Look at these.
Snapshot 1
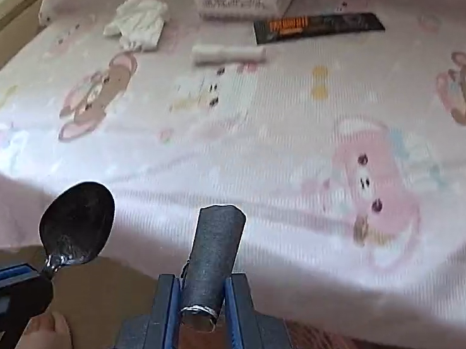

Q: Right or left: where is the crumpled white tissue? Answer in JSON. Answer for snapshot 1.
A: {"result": "left"}
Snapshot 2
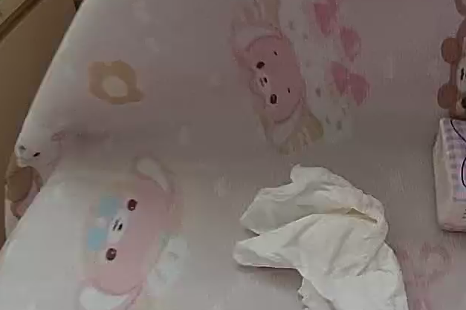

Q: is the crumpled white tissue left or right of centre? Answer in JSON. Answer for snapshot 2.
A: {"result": "right"}
